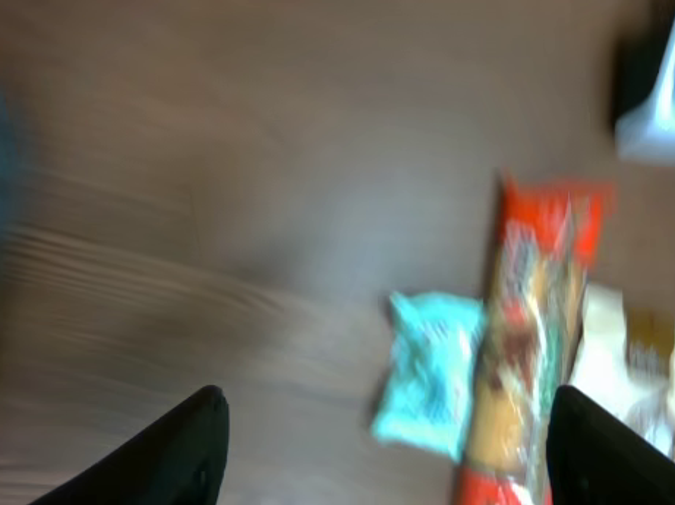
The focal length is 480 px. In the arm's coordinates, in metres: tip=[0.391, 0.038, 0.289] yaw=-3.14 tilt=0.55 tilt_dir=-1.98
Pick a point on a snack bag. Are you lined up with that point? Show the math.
Snack bag: at (422, 419)
Spot straight below the gripper: (288, 301)
Error right in the image ≈ 0.104 m
Error up in the image ≈ -0.092 m
Image right, in the arm's axes = (cos(yaw), sin(yaw)) = (cos(-3.14), sin(-3.14)) = (-1.000, -0.002)
Image up, in the arm's axes = (-sin(yaw), cos(yaw)) = (0.002, -1.000)
Move = error right · image right + error up · image up = 0.104 · (-1.000, -0.002) + (-0.092) · (0.002, -1.000) = (-0.104, 0.092) m
Goal = tip + move = (0.391, 0.038) + (-0.104, 0.092) = (0.287, 0.130) m
Distance to move = √((-0.104)² + 0.092²) = 0.139 m
Lined up (within 0.02 m)? 0.139 ≥ 0.02, so no
